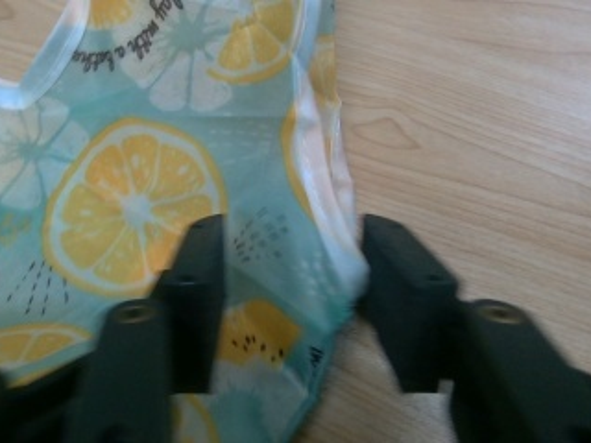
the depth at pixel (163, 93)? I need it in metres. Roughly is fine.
The camera is 0.12 metres from pixel (163, 93).

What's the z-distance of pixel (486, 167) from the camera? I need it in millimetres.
It's about 128 millimetres away.

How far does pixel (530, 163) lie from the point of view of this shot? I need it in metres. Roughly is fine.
0.13 metres, roughly.

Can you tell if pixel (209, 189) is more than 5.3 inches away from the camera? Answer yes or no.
no

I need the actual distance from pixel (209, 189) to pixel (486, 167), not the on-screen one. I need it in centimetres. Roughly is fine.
Somewhere around 8 centimetres.

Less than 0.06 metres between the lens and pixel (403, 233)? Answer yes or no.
no

